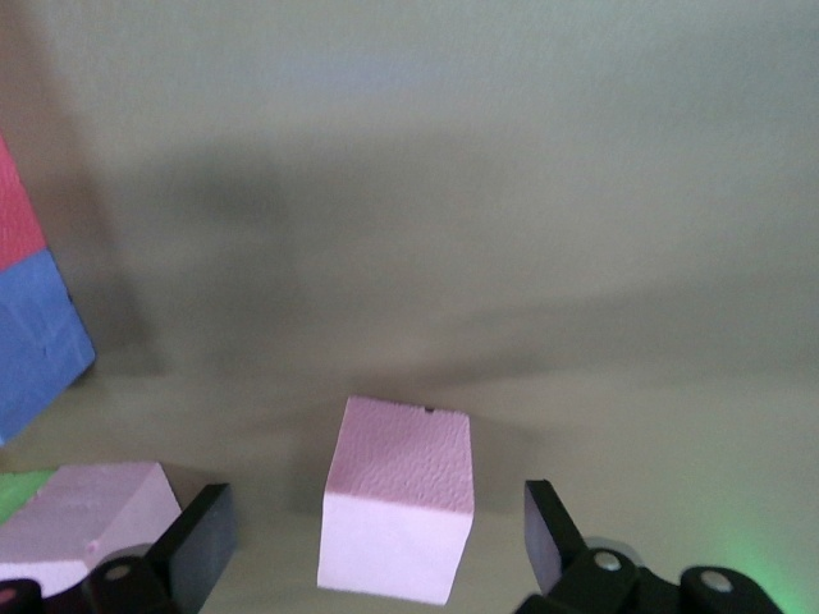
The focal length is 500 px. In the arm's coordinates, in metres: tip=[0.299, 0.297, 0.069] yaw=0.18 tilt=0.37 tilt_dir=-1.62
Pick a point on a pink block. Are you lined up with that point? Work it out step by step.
Pink block: at (399, 493)
Going straight down, the gripper lands at: (401, 362)
Gap right in the picture ≈ 0.004 m
Gap up in the picture ≈ -0.027 m
Picture right, in the arm's axes = (cos(yaw), sin(yaw)) = (cos(0.18), sin(0.18)) = (0.984, 0.179)
Picture up, in the arm's axes = (-sin(yaw), cos(yaw)) = (-0.179, 0.984)
Move = gap right × picture right + gap up × picture up = 0.004 × (0.984, 0.179) + (-0.027) × (-0.179, 0.984) = (0.009, -0.026) m
Goal = tip + move = (0.299, 0.297) + (0.009, -0.026) = (0.308, 0.271) m
Length of the move = √(0.009² + (-0.026)²) = 0.028 m
Lined up (within 0.02 m)? 0.028 ≥ 0.02, so no
